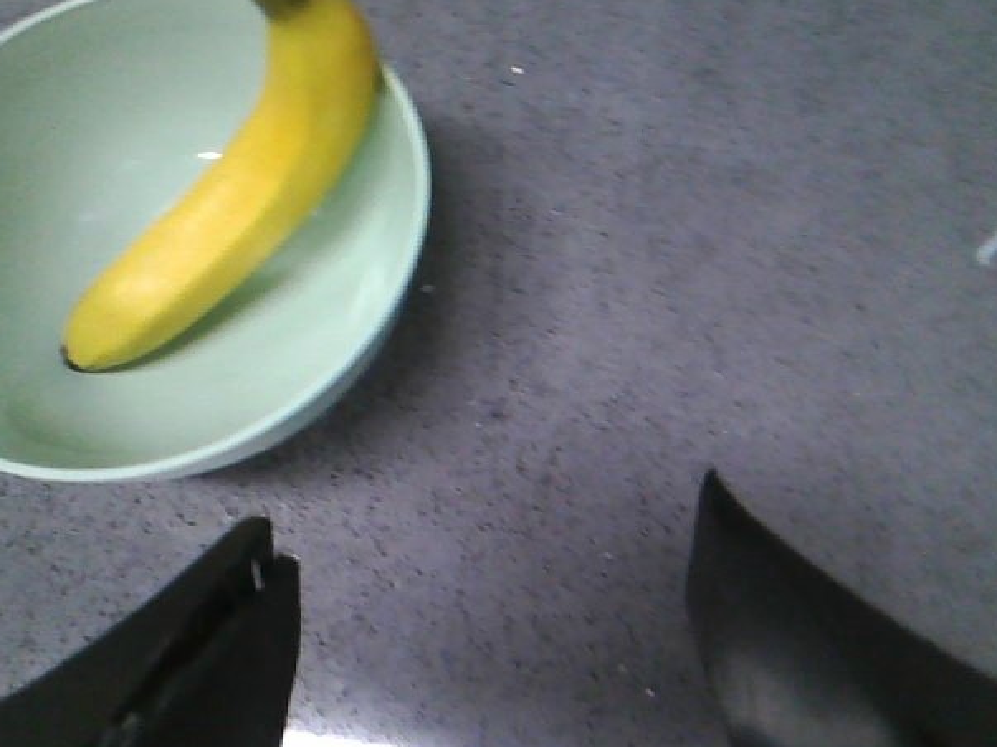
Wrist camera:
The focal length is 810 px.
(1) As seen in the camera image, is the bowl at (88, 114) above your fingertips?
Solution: yes
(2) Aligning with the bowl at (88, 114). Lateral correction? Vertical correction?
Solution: left by 6.4 in and up by 1.6 in
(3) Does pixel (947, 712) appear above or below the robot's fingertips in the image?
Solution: below
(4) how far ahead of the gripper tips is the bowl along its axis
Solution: 10.0 in
